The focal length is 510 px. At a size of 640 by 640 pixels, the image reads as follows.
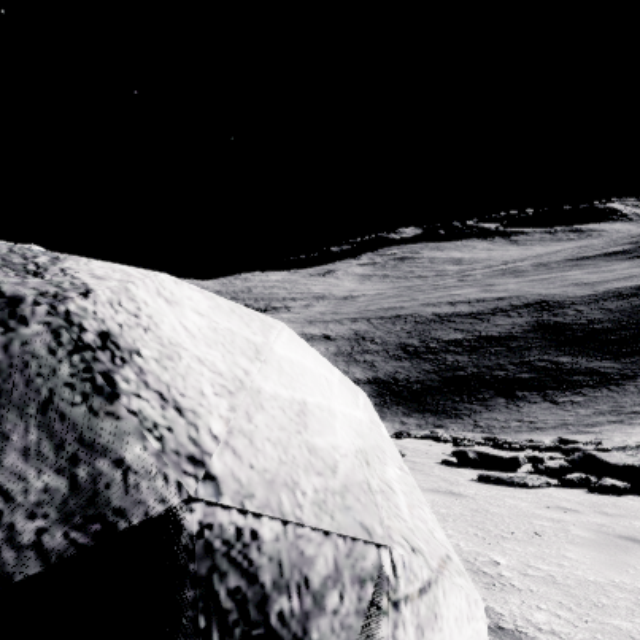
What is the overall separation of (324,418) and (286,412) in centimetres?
21

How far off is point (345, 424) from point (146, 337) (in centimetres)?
99

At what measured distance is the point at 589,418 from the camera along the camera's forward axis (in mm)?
51490

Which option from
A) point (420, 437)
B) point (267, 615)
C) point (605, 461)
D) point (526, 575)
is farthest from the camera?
point (420, 437)

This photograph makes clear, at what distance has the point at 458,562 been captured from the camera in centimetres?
232

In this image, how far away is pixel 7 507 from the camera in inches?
52.7

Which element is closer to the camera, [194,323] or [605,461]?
[194,323]

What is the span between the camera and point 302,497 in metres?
1.81

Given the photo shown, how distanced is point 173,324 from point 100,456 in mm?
831

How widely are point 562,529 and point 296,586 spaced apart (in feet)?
16.7

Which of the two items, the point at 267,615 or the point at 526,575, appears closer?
the point at 267,615

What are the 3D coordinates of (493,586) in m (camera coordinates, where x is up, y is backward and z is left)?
(-1.95, -3.83, -1.23)

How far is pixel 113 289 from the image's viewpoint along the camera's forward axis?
2179 mm

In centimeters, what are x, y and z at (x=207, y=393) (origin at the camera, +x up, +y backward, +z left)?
(-29, -197, 46)

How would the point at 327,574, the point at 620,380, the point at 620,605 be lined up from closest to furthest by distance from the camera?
1. the point at 327,574
2. the point at 620,605
3. the point at 620,380

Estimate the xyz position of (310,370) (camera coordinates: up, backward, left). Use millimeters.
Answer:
(-259, -2541, 60)

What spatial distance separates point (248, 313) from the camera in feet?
8.70

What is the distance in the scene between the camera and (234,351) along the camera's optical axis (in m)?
2.30

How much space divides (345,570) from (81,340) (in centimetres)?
125

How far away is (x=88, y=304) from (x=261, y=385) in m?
0.81

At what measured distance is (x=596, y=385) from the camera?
62.1 metres

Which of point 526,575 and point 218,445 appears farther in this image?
point 526,575

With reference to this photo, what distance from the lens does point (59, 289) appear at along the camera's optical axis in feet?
6.61
